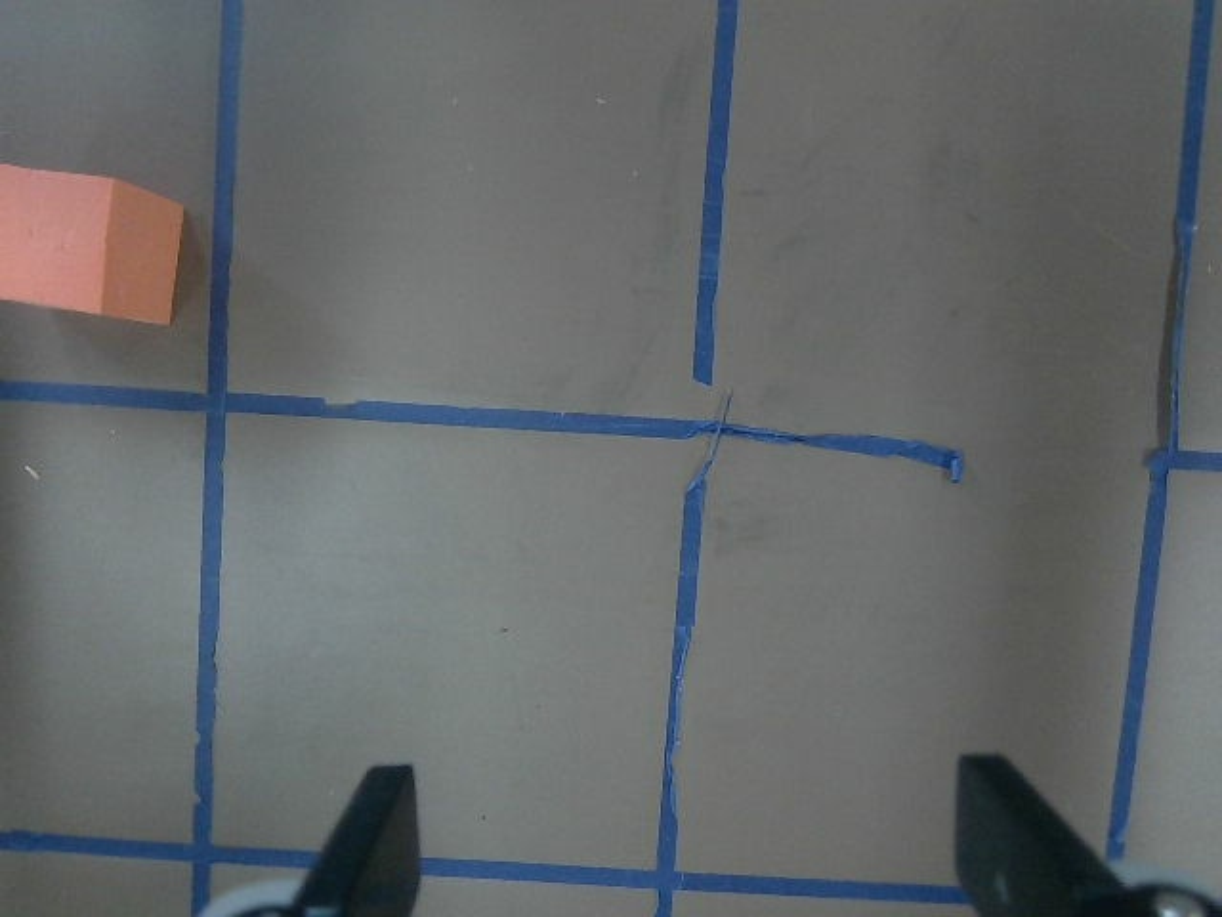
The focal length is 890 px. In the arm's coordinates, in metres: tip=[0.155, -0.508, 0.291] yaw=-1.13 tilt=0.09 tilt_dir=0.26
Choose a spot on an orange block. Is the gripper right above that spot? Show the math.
Orange block: at (86, 239)
Where the gripper would land: (634, 568)
Offset right in the picture ≈ -0.234 m
Offset up in the picture ≈ 0.157 m
Picture right, in the arm's axes = (cos(yaw), sin(yaw)) = (cos(-1.13), sin(-1.13)) = (0.427, -0.904)
Picture up, in the arm's axes = (-sin(yaw), cos(yaw)) = (0.904, 0.427)
Move = offset right × picture right + offset up × picture up = -0.234 × (0.427, -0.904) + 0.157 × (0.904, 0.427) = (0.042, 0.279) m
Target = tip + move = (0.155, -0.508) + (0.042, 0.279) = (0.197, -0.229) m
Length of the move = √(0.042² + 0.279²) = 0.282 m
Lined up (within 0.02 m)? 0.282 ≥ 0.02, so no
